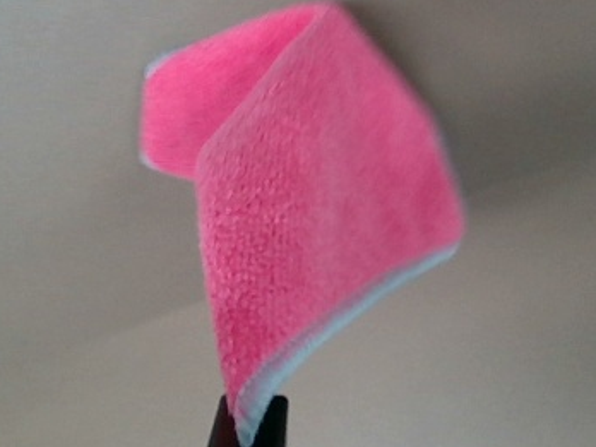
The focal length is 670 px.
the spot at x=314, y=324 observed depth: 145 mm
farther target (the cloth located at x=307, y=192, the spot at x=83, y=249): the spot at x=83, y=249
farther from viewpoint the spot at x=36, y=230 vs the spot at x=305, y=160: the spot at x=36, y=230
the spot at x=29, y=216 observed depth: 343 mm
